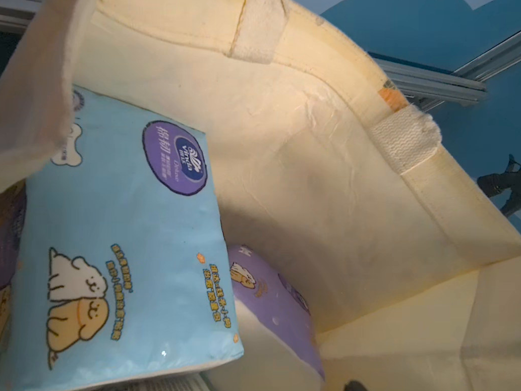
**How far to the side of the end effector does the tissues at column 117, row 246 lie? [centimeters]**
Left: 5 cm.

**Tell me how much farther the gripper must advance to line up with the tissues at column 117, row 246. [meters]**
0.06 m.

